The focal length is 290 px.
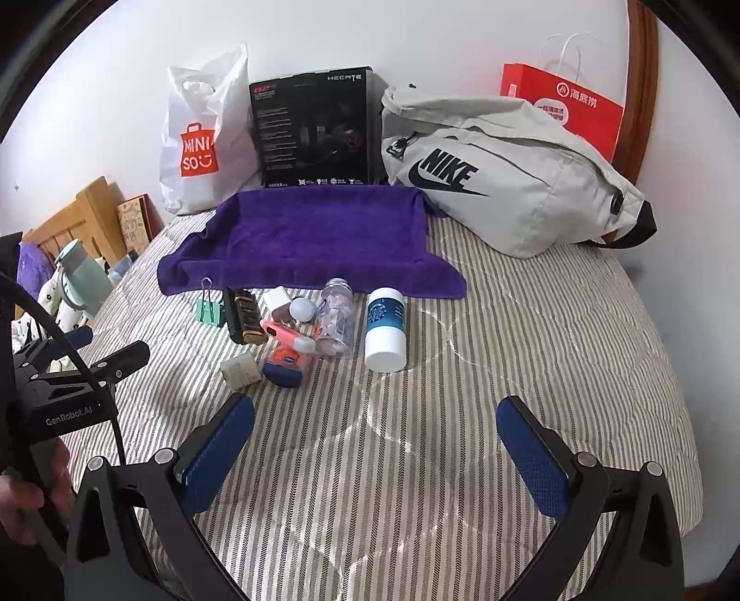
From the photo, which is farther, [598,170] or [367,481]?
[598,170]

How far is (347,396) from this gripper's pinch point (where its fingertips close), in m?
0.114

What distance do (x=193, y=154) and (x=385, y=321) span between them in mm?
461

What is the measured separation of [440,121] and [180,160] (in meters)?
0.470

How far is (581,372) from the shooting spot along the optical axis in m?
0.240

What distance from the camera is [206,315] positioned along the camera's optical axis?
29.0 centimetres

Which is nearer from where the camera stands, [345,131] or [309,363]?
[309,363]

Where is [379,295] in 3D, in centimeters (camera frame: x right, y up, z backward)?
(0.3, 1.8, -26.9)

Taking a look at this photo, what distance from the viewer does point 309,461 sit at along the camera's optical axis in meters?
0.197

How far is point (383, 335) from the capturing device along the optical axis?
237 mm

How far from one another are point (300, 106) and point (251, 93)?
0.332ft

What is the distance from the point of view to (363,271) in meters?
0.298

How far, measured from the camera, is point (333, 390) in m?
0.239

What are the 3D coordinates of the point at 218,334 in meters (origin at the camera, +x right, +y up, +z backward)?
(-0.176, -0.022, -0.282)

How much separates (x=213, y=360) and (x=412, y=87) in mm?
515

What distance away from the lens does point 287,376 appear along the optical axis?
232 millimetres

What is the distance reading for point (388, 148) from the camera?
1.372ft

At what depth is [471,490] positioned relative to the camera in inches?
7.01

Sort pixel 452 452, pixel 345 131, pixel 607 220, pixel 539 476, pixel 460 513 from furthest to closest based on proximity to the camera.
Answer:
pixel 345 131, pixel 607 220, pixel 452 452, pixel 460 513, pixel 539 476

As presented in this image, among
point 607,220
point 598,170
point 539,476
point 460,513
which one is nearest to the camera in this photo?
point 539,476

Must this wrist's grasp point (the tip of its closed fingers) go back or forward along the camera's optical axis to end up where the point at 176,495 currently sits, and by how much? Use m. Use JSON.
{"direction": "back", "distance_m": 0.080}

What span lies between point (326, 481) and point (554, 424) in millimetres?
201

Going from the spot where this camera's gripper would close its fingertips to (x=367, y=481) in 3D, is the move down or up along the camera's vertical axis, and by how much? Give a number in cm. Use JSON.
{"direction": "down", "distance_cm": 8.8}

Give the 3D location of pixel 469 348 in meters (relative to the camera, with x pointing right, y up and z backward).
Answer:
(0.091, -0.033, -0.266)

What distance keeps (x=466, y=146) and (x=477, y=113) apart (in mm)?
66

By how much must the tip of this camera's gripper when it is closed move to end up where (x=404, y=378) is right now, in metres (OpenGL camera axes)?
(0.024, -0.021, -0.118)
